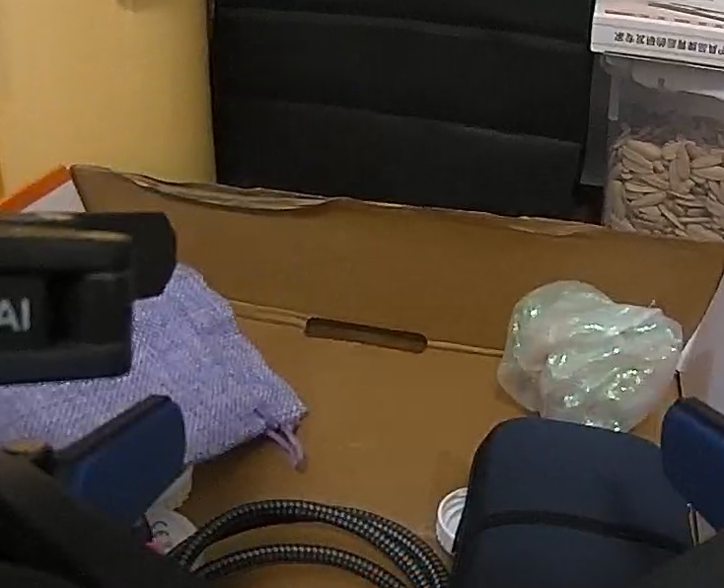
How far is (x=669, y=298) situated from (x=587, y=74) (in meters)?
0.17

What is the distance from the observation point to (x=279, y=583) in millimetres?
231

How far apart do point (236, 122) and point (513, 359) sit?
1.009 feet

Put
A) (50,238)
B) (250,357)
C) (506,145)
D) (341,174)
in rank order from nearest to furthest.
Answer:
(50,238)
(250,357)
(506,145)
(341,174)

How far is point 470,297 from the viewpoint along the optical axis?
1.078 feet

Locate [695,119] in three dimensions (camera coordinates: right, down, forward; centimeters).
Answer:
(19.1, -9.8, 38.2)

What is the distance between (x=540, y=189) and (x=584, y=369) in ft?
0.69

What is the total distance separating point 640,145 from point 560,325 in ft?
0.63

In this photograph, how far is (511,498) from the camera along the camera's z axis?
202 millimetres

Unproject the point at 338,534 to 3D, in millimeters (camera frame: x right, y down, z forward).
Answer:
(-9, 84, 246)

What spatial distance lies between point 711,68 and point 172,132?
0.30 m

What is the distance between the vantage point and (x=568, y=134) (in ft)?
1.40

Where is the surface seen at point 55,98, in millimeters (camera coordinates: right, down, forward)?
(-171, -104, 371)

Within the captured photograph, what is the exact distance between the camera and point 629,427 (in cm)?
26.0

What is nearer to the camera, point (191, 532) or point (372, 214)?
point (191, 532)

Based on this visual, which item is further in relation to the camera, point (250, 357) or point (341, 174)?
point (341, 174)

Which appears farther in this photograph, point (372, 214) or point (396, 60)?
point (396, 60)

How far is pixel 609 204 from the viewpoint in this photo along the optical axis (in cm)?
43.5

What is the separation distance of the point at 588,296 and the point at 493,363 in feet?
0.23

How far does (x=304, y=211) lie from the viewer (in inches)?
13.01

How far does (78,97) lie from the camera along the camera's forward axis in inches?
14.59

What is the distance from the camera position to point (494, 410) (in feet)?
1.00

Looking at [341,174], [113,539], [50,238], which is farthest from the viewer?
[341,174]
